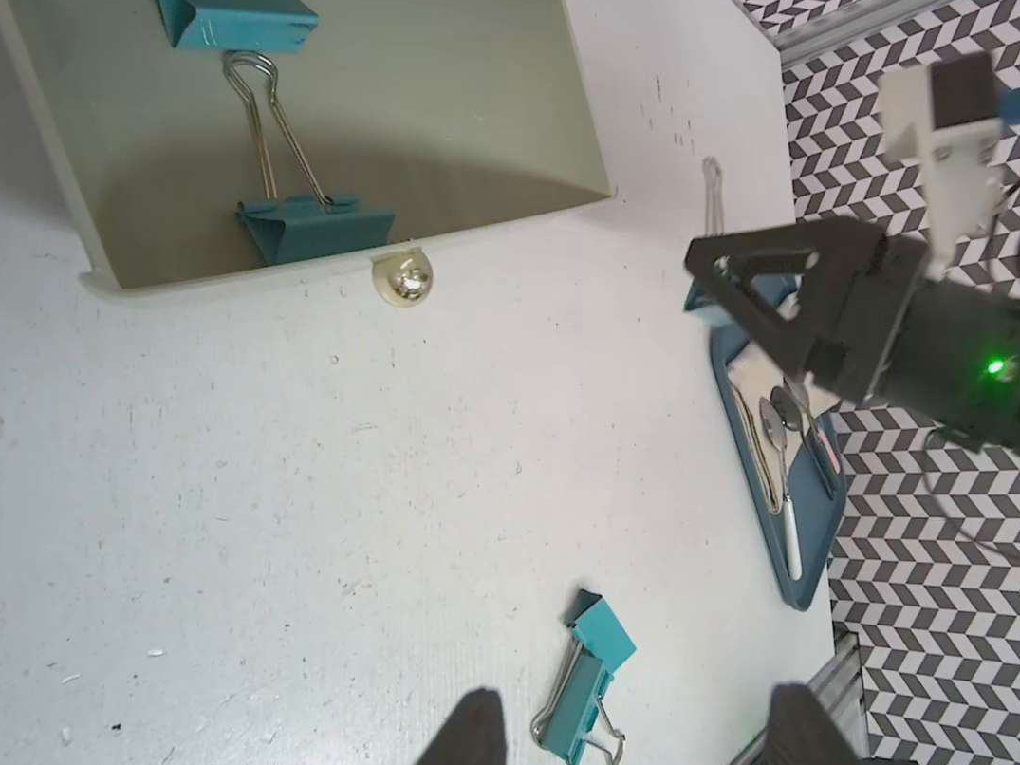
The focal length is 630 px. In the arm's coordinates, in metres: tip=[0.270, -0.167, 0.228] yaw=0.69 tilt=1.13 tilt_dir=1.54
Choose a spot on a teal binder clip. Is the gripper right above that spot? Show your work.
Teal binder clip: at (226, 5)
Going straight down, the gripper lands at: (96, 615)
Offset right in the picture ≈ -0.009 m (measured parallel to the ground, though from here the point appears right of the landing spot)
Offset up in the picture ≈ 0.203 m
Picture right, in the arm's axes = (cos(yaw), sin(yaw)) = (cos(0.69), sin(0.69)) = (0.771, 0.637)
Picture up, in the arm's axes = (-sin(yaw), cos(yaw)) = (-0.637, 0.771)
Move = offset right × picture right + offset up × picture up = -0.009 × (0.771, 0.637) + 0.203 × (-0.637, 0.771) = (-0.136, 0.151) m
Target = tip + move = (0.270, -0.167) + (-0.136, 0.151) = (0.134, -0.016) m
Length of the move = √((-0.136)² + 0.151²) = 0.203 m
Lined up (within 0.02 m)? 0.203 ≥ 0.02, so no
